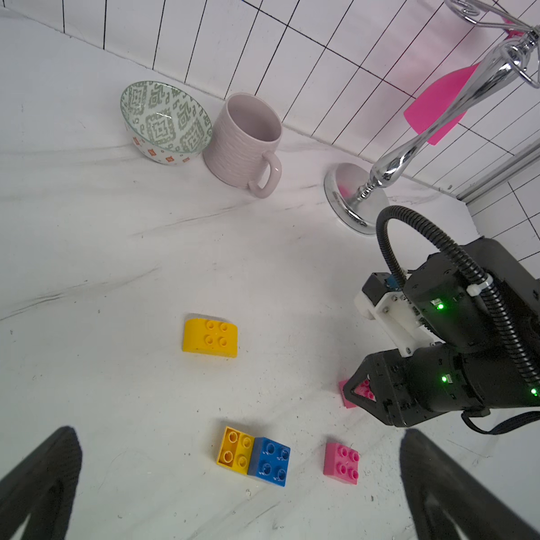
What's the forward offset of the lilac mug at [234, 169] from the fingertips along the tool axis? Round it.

about 39 centimetres

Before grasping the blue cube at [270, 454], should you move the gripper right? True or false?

true

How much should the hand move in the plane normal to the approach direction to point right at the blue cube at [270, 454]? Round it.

3 centimetres right and 18 centimetres down

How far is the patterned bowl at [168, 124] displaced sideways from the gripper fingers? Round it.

10 centimetres left

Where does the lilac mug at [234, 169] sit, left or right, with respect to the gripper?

left

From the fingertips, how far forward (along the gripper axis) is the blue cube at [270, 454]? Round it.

about 12 centimetres

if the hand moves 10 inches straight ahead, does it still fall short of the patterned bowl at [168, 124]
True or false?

true

